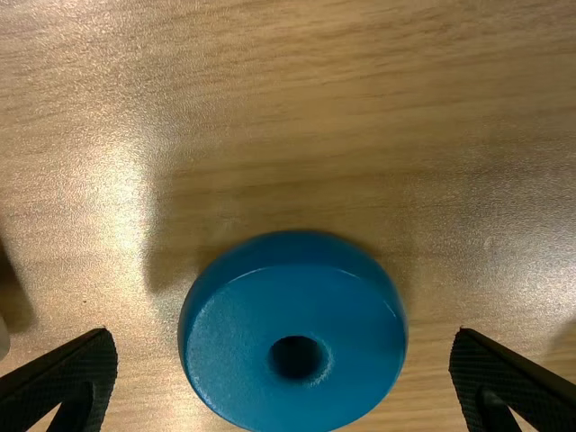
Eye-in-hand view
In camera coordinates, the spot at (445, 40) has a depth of 8.7 centimeters.
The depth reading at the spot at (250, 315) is 9.2 centimeters.
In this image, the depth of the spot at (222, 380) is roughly 9.9 centimeters.
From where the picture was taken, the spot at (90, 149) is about 9.4 centimeters away.
